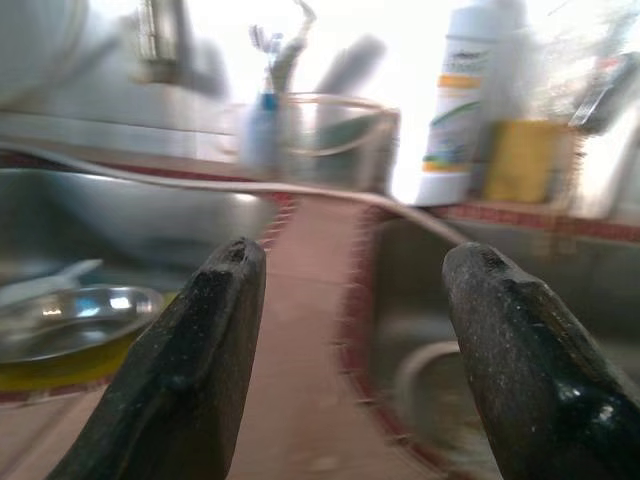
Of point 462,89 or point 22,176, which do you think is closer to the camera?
point 462,89

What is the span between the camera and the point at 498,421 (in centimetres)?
7.2

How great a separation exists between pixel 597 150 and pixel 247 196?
1.194 ft

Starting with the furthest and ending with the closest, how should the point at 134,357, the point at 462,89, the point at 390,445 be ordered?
the point at 462,89
the point at 390,445
the point at 134,357

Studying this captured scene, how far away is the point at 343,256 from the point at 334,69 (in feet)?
0.888

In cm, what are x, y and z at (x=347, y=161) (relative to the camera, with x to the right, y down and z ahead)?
(2.8, -7.4, 39.9)

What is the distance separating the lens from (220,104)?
0.507 m

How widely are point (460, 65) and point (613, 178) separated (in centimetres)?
20.2

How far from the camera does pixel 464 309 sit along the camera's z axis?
89 mm

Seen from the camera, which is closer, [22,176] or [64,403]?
[64,403]

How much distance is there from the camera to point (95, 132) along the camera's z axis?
544mm

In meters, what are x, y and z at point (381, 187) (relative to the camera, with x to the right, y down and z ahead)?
(0.067, -0.052, 0.431)

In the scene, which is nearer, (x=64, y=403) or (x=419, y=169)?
(x=64, y=403)

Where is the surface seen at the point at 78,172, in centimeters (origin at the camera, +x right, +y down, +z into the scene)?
(-28.6, -7.5, 47.7)

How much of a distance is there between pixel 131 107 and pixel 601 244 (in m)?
0.577

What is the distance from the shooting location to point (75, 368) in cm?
28.8

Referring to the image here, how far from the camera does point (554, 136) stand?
42.9 centimetres

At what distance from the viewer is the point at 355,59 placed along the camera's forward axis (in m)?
0.464

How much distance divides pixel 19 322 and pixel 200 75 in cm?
33.1

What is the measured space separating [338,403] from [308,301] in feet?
0.265

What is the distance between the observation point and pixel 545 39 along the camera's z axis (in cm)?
42.1

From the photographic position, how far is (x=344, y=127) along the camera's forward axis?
39.0 cm

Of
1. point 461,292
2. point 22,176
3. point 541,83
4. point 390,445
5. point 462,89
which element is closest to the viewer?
point 461,292
